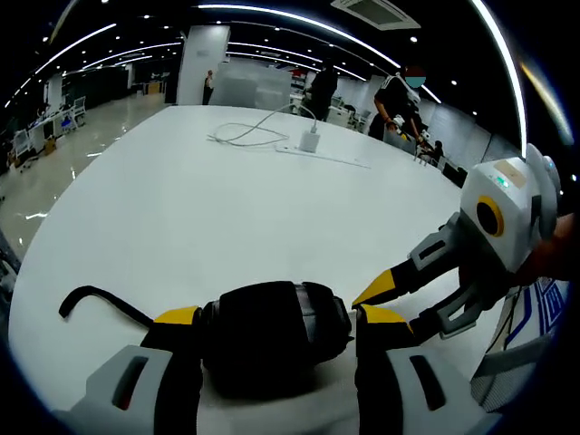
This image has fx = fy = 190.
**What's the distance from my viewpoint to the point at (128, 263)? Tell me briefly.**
0.145 m from the camera.

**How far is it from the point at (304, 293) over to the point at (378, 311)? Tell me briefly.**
Roughly 0.050 m in a straight line.

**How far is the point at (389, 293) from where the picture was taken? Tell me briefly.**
Looks like 0.146 m.

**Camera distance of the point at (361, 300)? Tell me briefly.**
Somewhere near 0.162 m.

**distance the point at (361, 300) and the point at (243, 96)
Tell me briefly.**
About 1.102 m.

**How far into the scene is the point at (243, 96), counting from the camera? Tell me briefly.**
Close to 0.889 m.

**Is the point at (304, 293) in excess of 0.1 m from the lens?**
No

